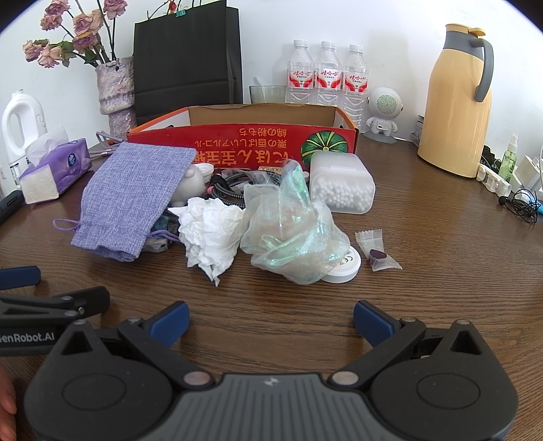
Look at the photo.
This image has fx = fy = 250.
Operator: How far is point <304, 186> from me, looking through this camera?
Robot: Point <304, 186> sits about 155 millimetres away.
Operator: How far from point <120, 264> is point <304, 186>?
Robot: Roughly 165 millimetres in a straight line.
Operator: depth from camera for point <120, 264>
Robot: Point <120, 264> sits about 190 millimetres away.
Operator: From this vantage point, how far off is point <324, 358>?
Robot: 131 millimetres.
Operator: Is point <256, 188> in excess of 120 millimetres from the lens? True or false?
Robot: True
